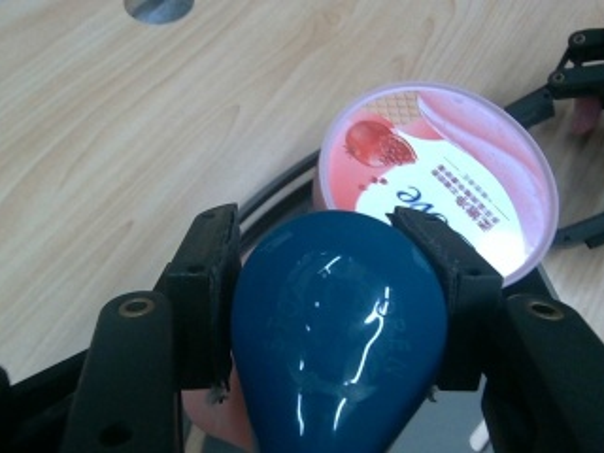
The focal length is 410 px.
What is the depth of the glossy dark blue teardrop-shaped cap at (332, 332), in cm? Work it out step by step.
Actual size ≈ 4.0 cm
Opposite edges: (233, 332), (446, 332)
Size in pixels = 446 − 233 = 213 px
Depth = focal length × actual size ÷ size in pixels = 410 × 4.0 ÷ 213 = 7.7 cm
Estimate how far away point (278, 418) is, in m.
0.069
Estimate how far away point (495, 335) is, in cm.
7.4
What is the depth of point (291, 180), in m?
0.207
